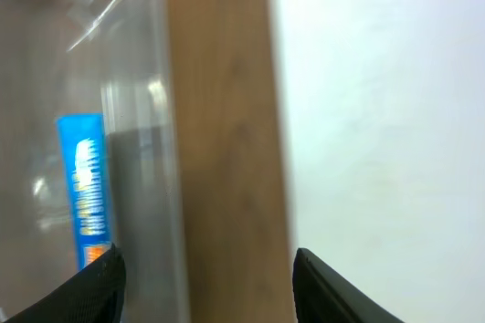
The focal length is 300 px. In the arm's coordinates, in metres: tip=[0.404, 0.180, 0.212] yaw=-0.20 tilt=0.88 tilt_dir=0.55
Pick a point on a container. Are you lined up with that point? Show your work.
Container: pixel (46, 59)
Where the gripper would land if lowered vertically: (43, 223)
Offset right in the image ≈ -0.010 m
Offset up in the image ≈ 0.149 m
Image right, in the arm's axes = (cos(yaw), sin(yaw)) = (cos(-0.20), sin(-0.20)) = (0.980, -0.199)
Image up, in the arm's axes = (-sin(yaw), cos(yaw)) = (0.199, 0.980)
Move = offset right × image right + offset up × image up = -0.010 × (0.980, -0.199) + 0.149 × (0.199, 0.980) = (0.020, 0.148) m
New position = tip + move = (0.404, 0.180) + (0.020, 0.148) = (0.424, 0.328) m
Distance to move = √(0.020² + 0.148²) = 0.149 m
Lined up (within 0.02 m)? 0.149 ≥ 0.02, so no
